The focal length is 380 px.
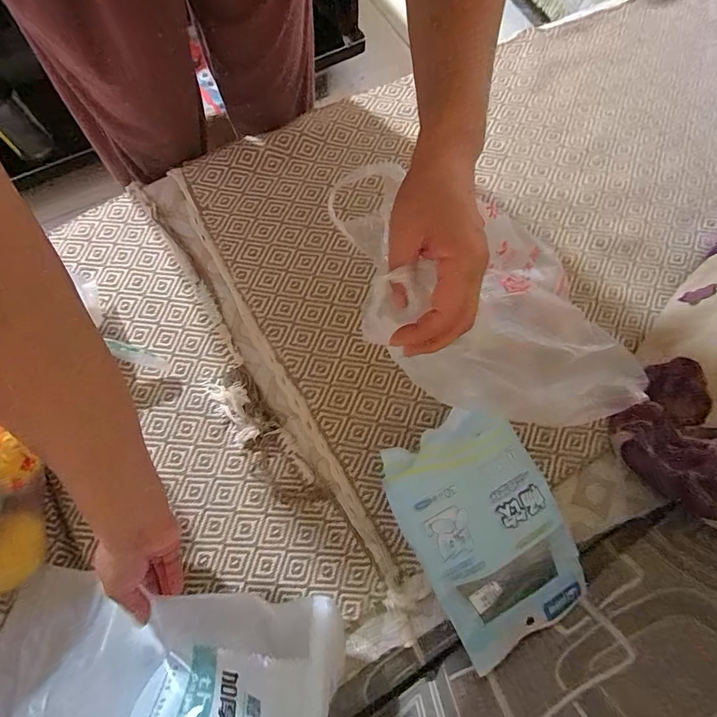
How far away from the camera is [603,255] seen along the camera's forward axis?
52.6 centimetres

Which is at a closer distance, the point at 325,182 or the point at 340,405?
the point at 340,405

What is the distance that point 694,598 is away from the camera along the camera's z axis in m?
0.355

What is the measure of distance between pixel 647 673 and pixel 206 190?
704mm

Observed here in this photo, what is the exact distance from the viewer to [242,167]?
0.544 metres

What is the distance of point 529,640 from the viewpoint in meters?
0.402

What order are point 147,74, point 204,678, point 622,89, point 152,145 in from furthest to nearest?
1. point 622,89
2. point 152,145
3. point 147,74
4. point 204,678

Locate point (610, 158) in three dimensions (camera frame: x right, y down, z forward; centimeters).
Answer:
(36.9, -29.3, 56.3)

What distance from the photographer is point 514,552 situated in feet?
1.229

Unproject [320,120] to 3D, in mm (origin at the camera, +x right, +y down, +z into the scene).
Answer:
(-55, -348, 563)

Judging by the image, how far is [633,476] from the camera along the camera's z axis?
0.441 m

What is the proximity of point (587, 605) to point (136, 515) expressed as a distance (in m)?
0.449

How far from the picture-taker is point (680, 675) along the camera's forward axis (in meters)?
0.310

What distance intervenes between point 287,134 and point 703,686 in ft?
2.378

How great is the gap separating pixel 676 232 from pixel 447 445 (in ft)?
1.505

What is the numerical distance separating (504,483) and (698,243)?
0.456 metres

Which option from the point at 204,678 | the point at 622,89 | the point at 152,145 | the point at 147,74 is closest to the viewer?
the point at 204,678

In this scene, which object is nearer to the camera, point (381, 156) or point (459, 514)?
point (459, 514)

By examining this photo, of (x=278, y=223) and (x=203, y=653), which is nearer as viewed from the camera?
(x=203, y=653)

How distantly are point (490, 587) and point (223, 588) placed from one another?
274 mm

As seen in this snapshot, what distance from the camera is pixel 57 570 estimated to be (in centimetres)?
40.3

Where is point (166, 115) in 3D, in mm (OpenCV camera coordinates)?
(-240, -303, 480)

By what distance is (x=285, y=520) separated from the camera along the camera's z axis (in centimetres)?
43.0
